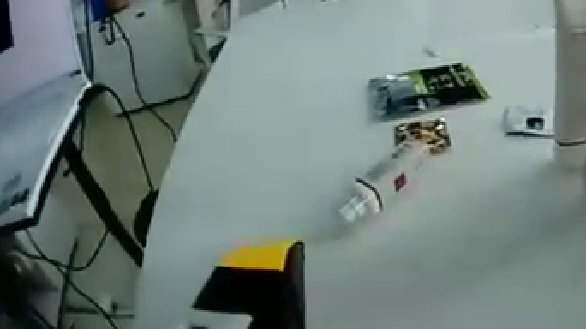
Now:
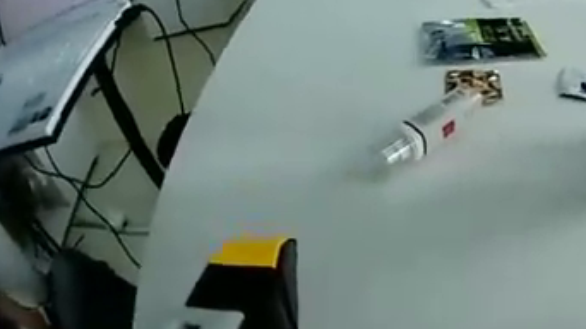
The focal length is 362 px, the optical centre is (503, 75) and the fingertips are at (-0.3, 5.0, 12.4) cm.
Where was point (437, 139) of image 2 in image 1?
[391, 193]
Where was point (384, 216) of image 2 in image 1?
[355, 271]
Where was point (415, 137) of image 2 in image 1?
[369, 194]
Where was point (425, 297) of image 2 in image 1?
out of view
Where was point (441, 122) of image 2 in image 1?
[392, 176]
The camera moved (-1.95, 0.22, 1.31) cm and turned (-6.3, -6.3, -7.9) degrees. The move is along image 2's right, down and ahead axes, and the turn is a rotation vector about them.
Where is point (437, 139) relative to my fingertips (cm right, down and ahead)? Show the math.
Same point in image 1: (391, 193)
Lens distortion: too large to triangulate
Depth by eye ≈ 31.3 cm
Right of the camera ≈ -5.8 cm
Down from the camera ≈ 5.7 cm
Offset = (right, down, depth) - fingertips = (-5.8, 5.7, 31.3) - (-0.3, 5.0, 12.4) = (-5.5, 0.7, 18.9) cm
Would closing now pinch that exact spot? no
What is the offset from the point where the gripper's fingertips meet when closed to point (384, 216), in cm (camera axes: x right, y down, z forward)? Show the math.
Same point in image 1: (355, 271)
Lens distortion: too large to triangulate
Depth by eye ≈ 25.3 cm
Right of the camera ≈ -9.1 cm
Down from the camera ≈ 10.9 cm
Offset = (right, down, depth) - fingertips = (-9.1, 10.9, 25.3) - (-0.3, 5.0, 12.4) = (-8.8, 5.9, 12.9) cm
Would closing now pinch that exact spot? no
